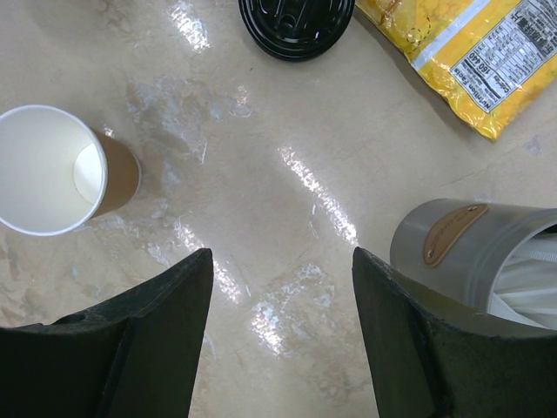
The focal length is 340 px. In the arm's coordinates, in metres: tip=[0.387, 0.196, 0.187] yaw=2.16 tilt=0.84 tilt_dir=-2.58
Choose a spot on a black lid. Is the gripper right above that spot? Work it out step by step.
Black lid: at (291, 30)
Going straight down, the gripper lands at: (279, 225)
Gap right in the picture: about 0.010 m
Gap up in the picture: about 0.163 m
Picture right, in the arm's axes = (cos(yaw), sin(yaw)) = (cos(2.16), sin(2.16)) = (-0.556, 0.831)
Picture up, in the arm's axes = (-sin(yaw), cos(yaw)) = (-0.831, -0.556)
Move = gap right * picture right + gap up * picture up = 0.010 * (-0.556, 0.831) + 0.163 * (-0.831, -0.556) = (-0.141, -0.082) m
Target = tip + move = (0.387, 0.196) + (-0.141, -0.082) = (0.246, 0.114) m
Distance to move = sqrt((-0.141)^2 + (-0.082)^2) = 0.163 m
Lined up (within 0.02 m)? 0.163 >= 0.02, so no
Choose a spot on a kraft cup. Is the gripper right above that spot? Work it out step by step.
Kraft cup: at (66, 174)
Going straight down, the gripper lands at: (279, 225)
Gap right in the picture: about -0.198 m
Gap up in the picture: about 0.049 m
Picture right, in the arm's axes = (cos(yaw), sin(yaw)) = (cos(2.16), sin(2.16)) = (-0.556, 0.831)
Picture up, in the arm's axes = (-sin(yaw), cos(yaw)) = (-0.831, -0.556)
Move = gap right * picture right + gap up * picture up = -0.198 * (-0.556, 0.831) + 0.049 * (-0.831, -0.556) = (0.069, -0.192) m
Target = tip + move = (0.387, 0.196) + (0.069, -0.192) = (0.456, 0.004) m
Distance to move = sqrt(0.069^2 + (-0.192)^2) = 0.204 m
Lined up (within 0.02 m)? 0.204 >= 0.02, so no
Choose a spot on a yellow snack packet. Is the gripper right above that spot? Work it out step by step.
Yellow snack packet: at (484, 52)
Going straight down, the gripper lands at: (279, 225)
Gap right in the picture: about 0.173 m
Gap up in the picture: about 0.147 m
Picture right, in the arm's axes = (cos(yaw), sin(yaw)) = (cos(2.16), sin(2.16)) = (-0.556, 0.831)
Picture up, in the arm's axes = (-sin(yaw), cos(yaw)) = (-0.831, -0.556)
Move = gap right * picture right + gap up * picture up = 0.173 * (-0.556, 0.831) + 0.147 * (-0.831, -0.556) = (-0.218, 0.062) m
Target = tip + move = (0.387, 0.196) + (-0.218, 0.062) = (0.169, 0.258) m
Distance to move = sqrt((-0.218)^2 + 0.062^2) = 0.227 m
Lined up (within 0.02 m)? 0.227 >= 0.02, so no
